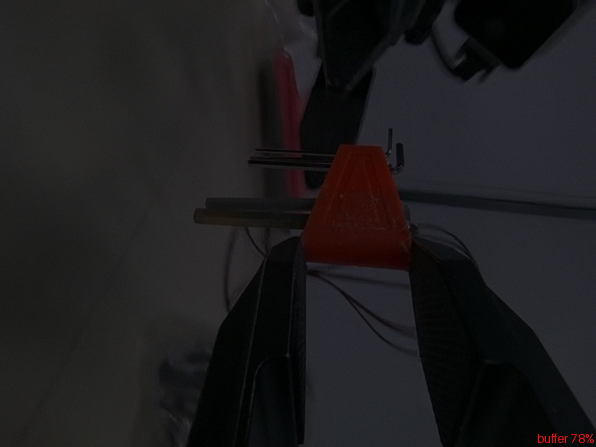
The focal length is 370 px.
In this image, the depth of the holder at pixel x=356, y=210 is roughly 11 centimetres.
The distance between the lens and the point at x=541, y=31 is 14 centimetres.
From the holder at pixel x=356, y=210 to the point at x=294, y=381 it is 6 centimetres.
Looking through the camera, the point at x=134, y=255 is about 22 centimetres away.
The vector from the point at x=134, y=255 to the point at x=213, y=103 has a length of 15 centimetres.
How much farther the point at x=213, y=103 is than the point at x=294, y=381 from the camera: 25 centimetres.
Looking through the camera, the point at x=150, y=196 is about 23 centimetres away.
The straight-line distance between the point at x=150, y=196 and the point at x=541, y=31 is 22 centimetres.
